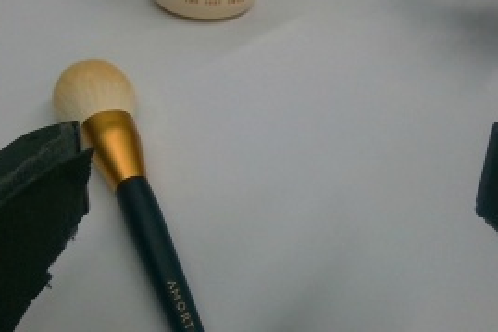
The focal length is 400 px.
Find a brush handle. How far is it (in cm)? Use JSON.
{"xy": [136, 197], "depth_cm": 19.0}
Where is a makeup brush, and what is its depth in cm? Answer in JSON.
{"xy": [95, 101], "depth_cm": 22.4}
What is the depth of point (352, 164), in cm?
24.6
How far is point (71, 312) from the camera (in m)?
0.163
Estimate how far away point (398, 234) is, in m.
0.210
